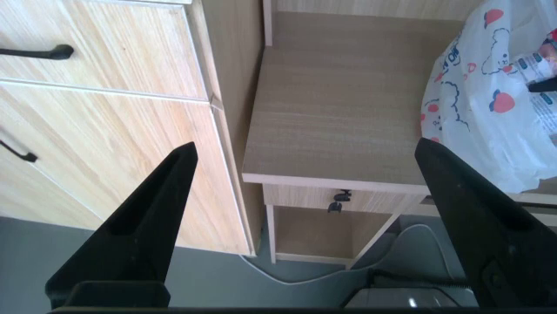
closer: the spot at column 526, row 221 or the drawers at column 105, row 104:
The spot at column 526, row 221.
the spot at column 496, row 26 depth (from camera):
0.393 m.
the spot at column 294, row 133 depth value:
0.505 m.
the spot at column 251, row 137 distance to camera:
0.498 m.
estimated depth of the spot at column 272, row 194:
0.548 m.
